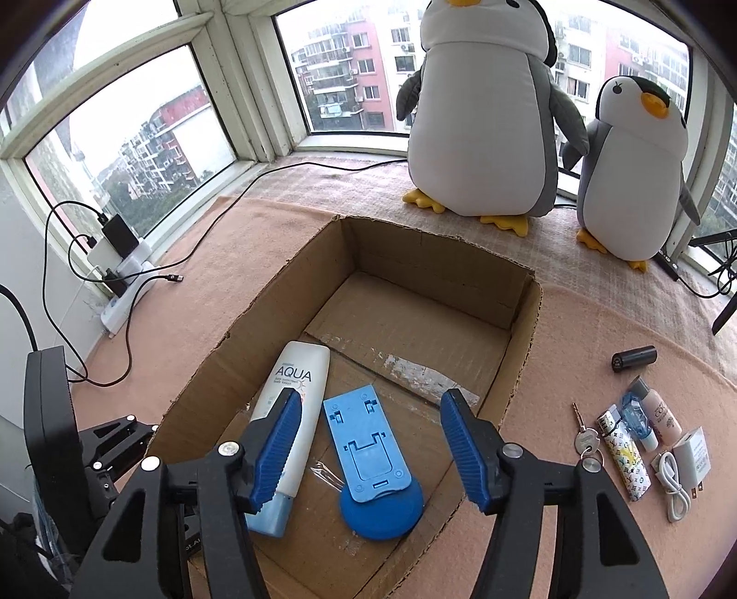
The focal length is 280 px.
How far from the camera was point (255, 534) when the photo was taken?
0.482 feet

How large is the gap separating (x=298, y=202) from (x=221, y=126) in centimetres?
29.1

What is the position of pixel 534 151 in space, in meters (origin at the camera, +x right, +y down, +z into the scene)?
(0.157, -0.161, 0.203)

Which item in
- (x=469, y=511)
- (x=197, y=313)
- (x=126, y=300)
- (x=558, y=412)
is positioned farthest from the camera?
(x=126, y=300)

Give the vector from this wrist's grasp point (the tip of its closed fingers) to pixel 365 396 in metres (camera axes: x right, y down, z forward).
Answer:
(-0.004, 0.015, 0.058)

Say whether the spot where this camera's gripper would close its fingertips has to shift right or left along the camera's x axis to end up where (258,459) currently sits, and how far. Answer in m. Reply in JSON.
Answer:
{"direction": "left", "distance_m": 0.033}

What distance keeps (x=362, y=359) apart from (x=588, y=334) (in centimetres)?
19.6

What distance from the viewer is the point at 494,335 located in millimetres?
202

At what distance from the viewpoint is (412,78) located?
0.755 feet

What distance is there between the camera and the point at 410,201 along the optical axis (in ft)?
1.048

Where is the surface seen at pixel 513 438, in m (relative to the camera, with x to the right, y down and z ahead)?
(0.098, 0.081, 0.165)

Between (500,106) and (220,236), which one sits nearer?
(500,106)

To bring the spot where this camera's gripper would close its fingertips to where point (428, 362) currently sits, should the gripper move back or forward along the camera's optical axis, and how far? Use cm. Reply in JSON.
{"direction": "forward", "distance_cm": 7.1}

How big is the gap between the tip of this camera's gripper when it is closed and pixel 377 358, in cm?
8.1

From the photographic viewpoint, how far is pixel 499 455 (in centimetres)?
7.1

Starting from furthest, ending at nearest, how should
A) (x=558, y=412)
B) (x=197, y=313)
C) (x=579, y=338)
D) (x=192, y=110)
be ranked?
1. (x=192, y=110)
2. (x=197, y=313)
3. (x=579, y=338)
4. (x=558, y=412)

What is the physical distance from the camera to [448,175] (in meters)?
0.259

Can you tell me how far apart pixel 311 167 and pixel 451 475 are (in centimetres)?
48.0

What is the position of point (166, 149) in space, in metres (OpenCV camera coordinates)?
(-0.365, -0.306, 0.342)

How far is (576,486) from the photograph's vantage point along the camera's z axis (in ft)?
0.178

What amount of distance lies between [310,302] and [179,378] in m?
0.162

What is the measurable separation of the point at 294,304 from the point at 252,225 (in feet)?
0.694

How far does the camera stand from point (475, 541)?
13.2 centimetres

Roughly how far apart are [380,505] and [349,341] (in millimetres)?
124

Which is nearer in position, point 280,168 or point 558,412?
point 558,412

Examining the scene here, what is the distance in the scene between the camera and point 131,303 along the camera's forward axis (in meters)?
0.312

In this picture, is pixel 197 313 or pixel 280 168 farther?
pixel 280 168
